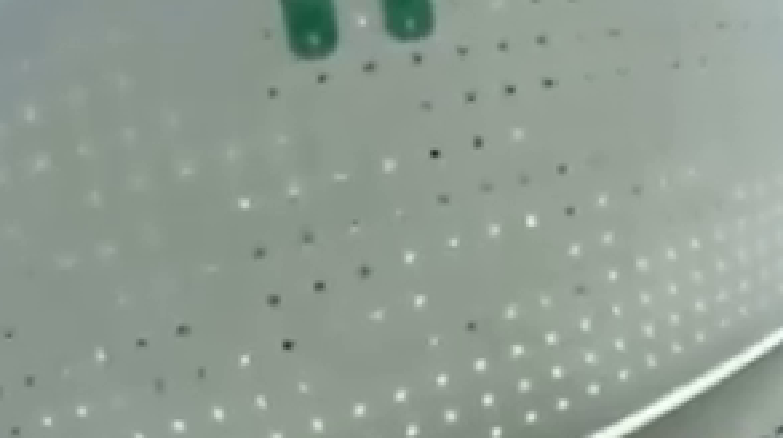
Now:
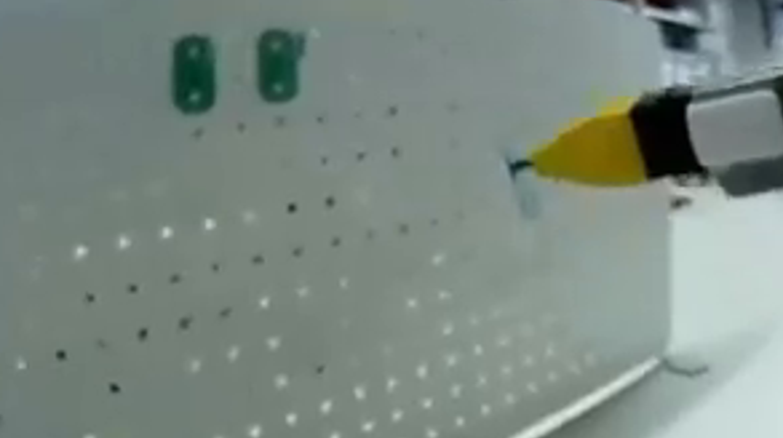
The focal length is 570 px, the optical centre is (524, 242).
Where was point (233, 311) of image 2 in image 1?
[374, 268]
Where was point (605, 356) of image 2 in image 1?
[777, 300]
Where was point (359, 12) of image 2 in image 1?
out of view
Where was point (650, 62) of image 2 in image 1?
out of view
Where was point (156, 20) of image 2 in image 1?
out of view
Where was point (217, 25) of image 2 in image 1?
out of view
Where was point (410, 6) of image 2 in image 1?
out of view
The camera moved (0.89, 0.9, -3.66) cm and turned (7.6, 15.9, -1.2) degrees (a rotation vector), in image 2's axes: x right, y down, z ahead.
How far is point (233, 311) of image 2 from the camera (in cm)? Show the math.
In image 1: (374, 268)
Lens distortion: too large to triangulate
Depth by eye ≈ 29.5 cm
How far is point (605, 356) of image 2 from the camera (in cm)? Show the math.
In image 1: (777, 300)
Lens distortion: too large to triangulate
Depth by eye ≈ 53.8 cm
